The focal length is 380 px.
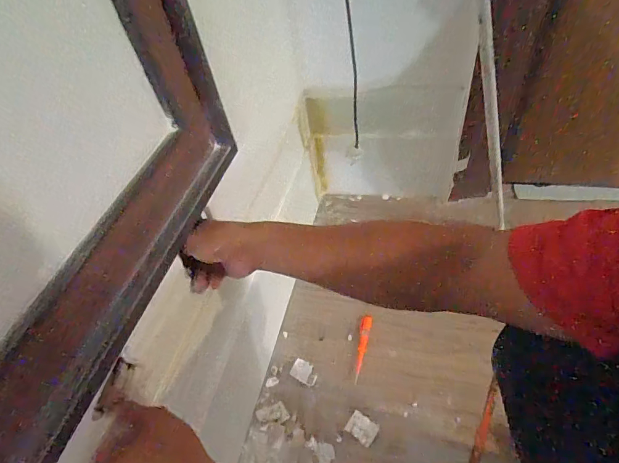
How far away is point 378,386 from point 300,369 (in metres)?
0.145

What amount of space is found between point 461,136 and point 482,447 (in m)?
0.592

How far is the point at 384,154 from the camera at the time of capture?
0.882 m

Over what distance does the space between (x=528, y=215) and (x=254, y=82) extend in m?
0.722

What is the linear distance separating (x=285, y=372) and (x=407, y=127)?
1.864 ft

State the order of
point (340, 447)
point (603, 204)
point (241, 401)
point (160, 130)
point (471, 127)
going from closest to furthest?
point (160, 130), point (340, 447), point (241, 401), point (471, 127), point (603, 204)

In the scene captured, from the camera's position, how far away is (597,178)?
2.863 ft

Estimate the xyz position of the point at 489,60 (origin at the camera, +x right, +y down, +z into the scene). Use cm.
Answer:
(31.2, -29.8, 65.5)

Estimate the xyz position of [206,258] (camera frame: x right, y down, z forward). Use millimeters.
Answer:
(-123, 32, 449)

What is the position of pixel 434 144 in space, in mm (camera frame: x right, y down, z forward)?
(280, -194, 845)

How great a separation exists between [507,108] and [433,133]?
148 millimetres

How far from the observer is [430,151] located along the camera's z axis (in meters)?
0.860

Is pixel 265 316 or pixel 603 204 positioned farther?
pixel 603 204

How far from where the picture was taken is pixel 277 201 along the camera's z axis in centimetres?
98.3

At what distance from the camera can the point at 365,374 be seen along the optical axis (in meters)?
0.701

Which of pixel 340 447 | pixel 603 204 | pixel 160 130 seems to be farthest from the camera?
pixel 603 204

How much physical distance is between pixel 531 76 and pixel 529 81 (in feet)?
0.039

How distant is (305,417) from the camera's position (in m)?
0.656

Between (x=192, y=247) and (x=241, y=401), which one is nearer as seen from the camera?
(x=192, y=247)

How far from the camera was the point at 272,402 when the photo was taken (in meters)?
0.677

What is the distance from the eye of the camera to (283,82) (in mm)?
813

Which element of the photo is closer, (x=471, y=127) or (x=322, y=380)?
(x=322, y=380)

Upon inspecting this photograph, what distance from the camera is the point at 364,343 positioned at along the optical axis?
72.4 cm
